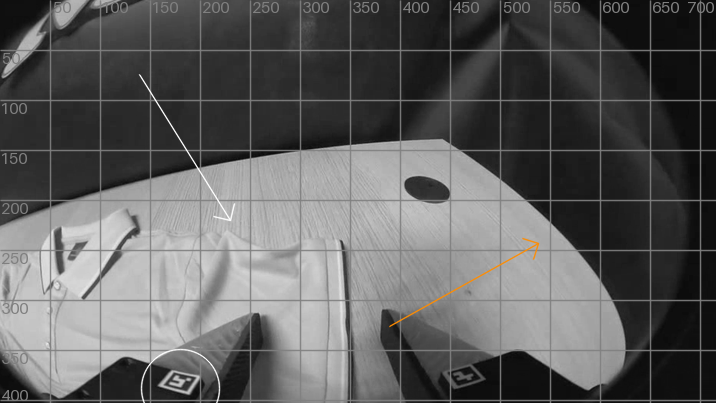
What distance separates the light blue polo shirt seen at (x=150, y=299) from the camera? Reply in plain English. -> Judging by eye, the light blue polo shirt seen at (x=150, y=299) is 12.0 centimeters from the camera.
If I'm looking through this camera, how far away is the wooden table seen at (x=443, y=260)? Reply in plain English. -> The wooden table seen at (x=443, y=260) has a depth from the camera of 19.0 centimeters.
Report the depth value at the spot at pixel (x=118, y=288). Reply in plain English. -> Judging by eye, the spot at pixel (x=118, y=288) is 11.6 centimeters from the camera.
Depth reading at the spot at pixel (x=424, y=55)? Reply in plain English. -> In this image, the depth of the spot at pixel (x=424, y=55) is roughly 32.8 centimeters.
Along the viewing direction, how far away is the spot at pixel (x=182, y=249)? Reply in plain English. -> In this image, the depth of the spot at pixel (x=182, y=249) is roughly 16.3 centimeters.
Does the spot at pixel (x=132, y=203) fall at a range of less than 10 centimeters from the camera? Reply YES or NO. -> NO
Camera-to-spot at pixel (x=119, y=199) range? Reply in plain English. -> The z-distance from the camera to the spot at pixel (x=119, y=199) is 20.6 centimeters.
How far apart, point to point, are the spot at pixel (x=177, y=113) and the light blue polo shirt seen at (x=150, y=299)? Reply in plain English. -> Straight-line distance, the spot at pixel (x=177, y=113) to the light blue polo shirt seen at (x=150, y=299): 23.8 centimeters.
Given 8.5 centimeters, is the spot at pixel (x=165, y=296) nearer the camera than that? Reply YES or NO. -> NO
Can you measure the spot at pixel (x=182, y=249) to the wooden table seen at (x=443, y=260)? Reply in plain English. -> The distance of the spot at pixel (x=182, y=249) from the wooden table seen at (x=443, y=260) is about 21.9 centimeters.
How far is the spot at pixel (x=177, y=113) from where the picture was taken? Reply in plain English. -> The spot at pixel (x=177, y=113) has a depth from the camera of 22.0 centimeters.
